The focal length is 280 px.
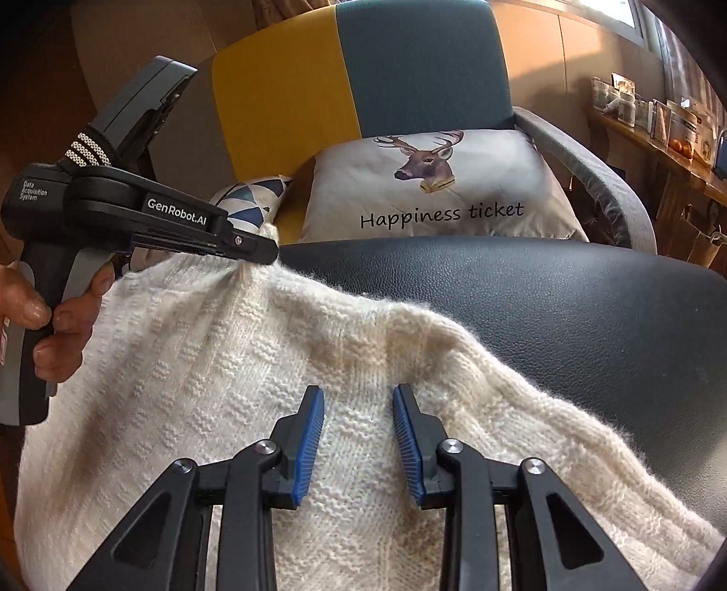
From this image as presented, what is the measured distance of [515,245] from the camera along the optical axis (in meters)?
0.180

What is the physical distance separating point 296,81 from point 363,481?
0.749m

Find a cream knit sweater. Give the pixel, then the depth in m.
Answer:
[236,365], 0.136 m

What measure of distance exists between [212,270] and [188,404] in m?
0.116

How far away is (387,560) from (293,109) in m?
0.768

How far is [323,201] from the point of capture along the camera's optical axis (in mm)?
490

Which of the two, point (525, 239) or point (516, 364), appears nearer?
point (516, 364)

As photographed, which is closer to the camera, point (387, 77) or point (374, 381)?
point (374, 381)

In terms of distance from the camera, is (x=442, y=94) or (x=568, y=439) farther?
(x=442, y=94)

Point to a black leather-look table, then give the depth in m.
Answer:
[570,310], 0.134 m

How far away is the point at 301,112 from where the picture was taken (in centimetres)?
57.3

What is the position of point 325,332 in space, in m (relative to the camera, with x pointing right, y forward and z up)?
(-0.018, 0.134, -0.018)

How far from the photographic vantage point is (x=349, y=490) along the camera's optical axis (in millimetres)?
89

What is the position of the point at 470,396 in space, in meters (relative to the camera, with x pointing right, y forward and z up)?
(0.043, 0.102, -0.039)

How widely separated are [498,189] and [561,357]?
0.370 metres

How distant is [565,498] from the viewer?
0.150 feet

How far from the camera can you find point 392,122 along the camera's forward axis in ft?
1.839

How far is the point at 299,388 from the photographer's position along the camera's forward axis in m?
0.122

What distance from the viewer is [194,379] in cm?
13.6
